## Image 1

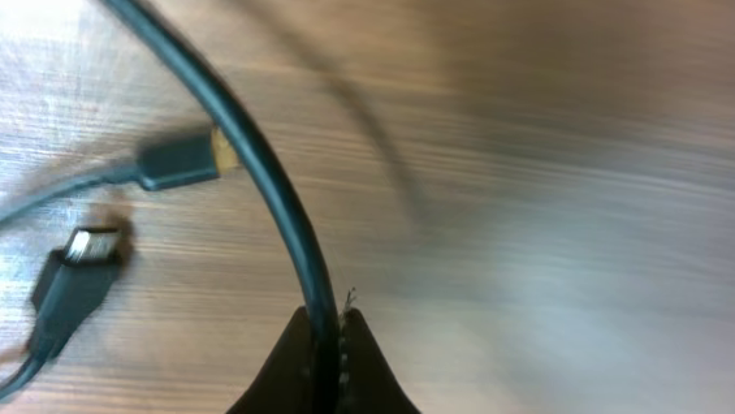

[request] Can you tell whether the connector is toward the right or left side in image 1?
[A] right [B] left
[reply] B
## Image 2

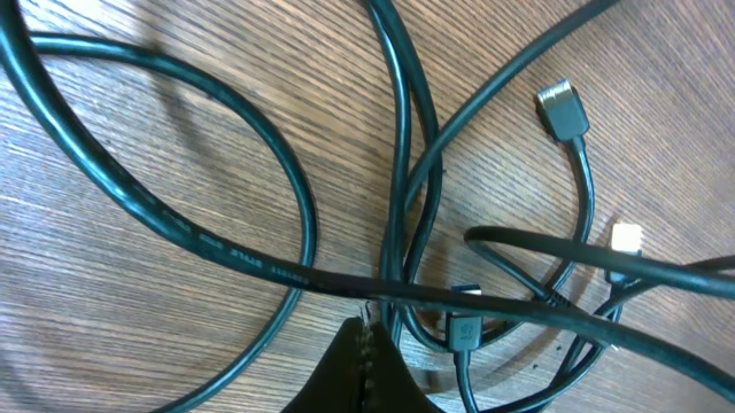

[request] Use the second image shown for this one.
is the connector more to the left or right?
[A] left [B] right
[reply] B
